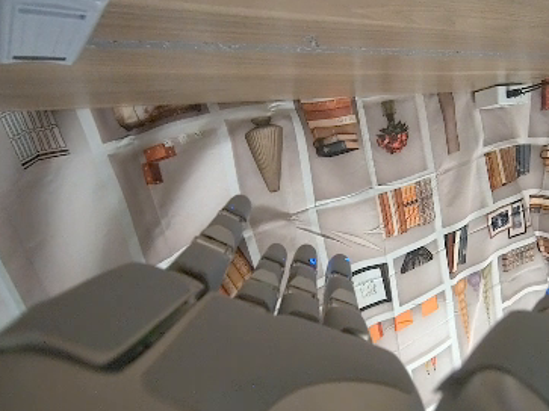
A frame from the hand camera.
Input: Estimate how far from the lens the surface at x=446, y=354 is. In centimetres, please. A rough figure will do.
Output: 87
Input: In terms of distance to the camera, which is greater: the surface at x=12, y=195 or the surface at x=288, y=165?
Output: surface at x=288, y=165
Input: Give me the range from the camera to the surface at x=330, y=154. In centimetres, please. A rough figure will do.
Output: 73
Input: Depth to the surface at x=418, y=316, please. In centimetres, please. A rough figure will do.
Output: 83
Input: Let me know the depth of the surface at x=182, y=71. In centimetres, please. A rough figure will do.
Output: 46
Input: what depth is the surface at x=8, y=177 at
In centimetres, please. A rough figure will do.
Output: 57
